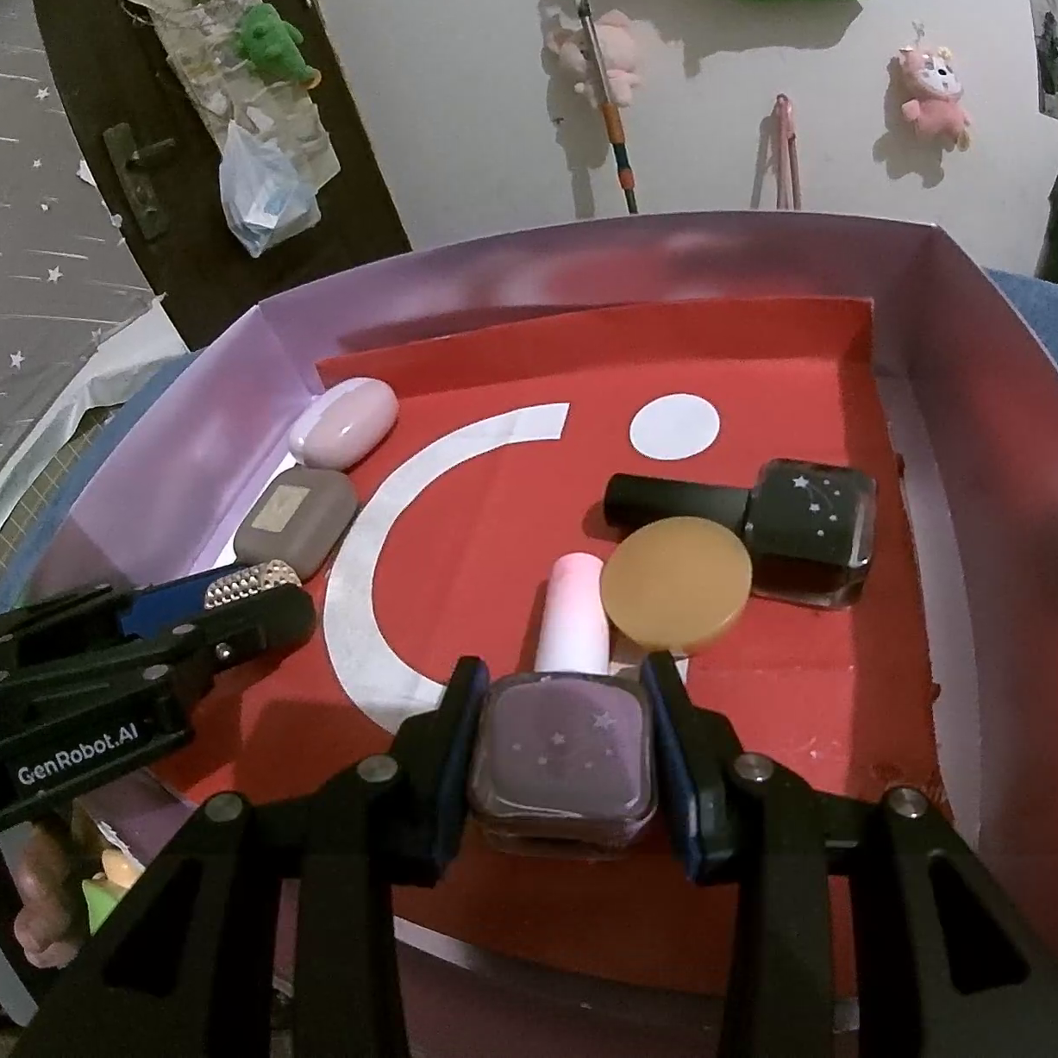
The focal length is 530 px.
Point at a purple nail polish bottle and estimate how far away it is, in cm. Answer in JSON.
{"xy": [566, 744], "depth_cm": 9.3}
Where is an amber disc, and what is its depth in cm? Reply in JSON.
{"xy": [678, 586], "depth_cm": 12.5}
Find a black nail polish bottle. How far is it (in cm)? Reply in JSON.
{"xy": [811, 529], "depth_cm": 12.1}
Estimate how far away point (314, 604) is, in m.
0.162
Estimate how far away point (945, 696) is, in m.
0.101
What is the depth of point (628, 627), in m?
0.123
